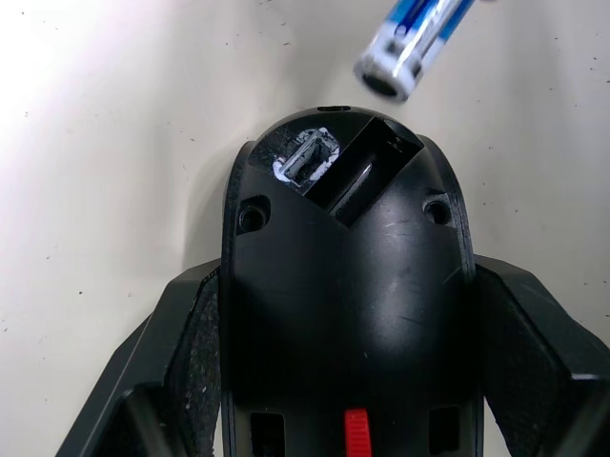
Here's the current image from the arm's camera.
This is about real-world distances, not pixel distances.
> Measure the straight-line distance from the spot at (436, 242) to the spot at (567, 145).
about 7.2cm
> When you look at this picture and think about how far things are from the camera, which would you say is nearer, the spot at (518, 243) or the spot at (436, 242)?
the spot at (436, 242)
> What's nearer the camera in this picture, the spot at (567, 73) or the spot at (306, 208)?
the spot at (306, 208)
